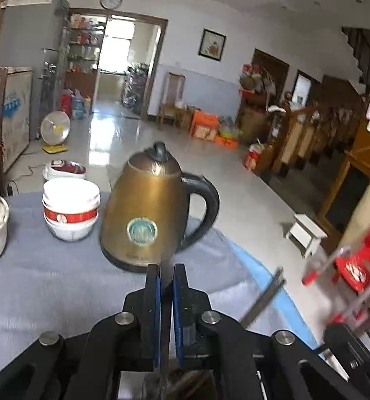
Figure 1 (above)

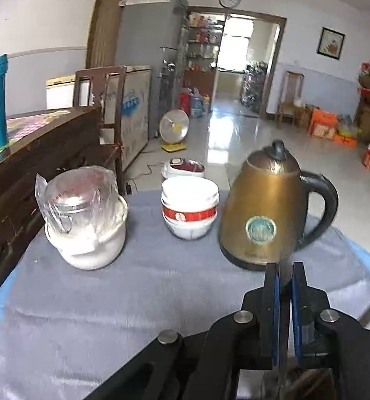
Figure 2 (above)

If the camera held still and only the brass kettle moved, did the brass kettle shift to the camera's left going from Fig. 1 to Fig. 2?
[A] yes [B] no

B

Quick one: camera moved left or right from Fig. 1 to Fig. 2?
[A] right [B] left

B

